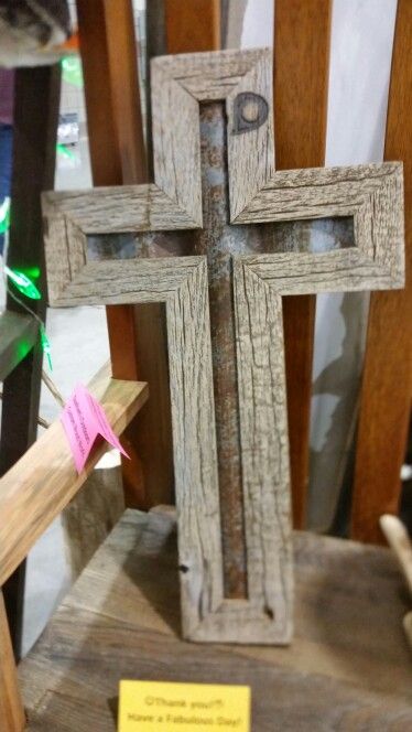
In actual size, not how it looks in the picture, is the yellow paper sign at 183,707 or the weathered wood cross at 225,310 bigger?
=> the weathered wood cross
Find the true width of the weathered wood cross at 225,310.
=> 240 mm
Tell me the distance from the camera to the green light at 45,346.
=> 795 mm
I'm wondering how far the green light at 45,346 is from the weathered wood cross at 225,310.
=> 187 mm
